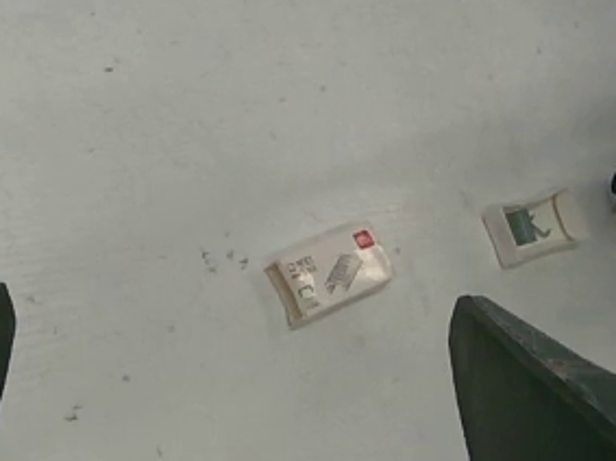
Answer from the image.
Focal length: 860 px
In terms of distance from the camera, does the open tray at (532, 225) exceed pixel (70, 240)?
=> Yep
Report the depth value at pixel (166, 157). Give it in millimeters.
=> 387 millimeters
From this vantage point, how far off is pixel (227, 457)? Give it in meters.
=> 0.366 meters
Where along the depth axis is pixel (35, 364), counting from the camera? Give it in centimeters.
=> 34.2 centimeters
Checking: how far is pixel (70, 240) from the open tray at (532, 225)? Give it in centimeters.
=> 24.3 centimeters
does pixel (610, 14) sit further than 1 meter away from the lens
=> Nope
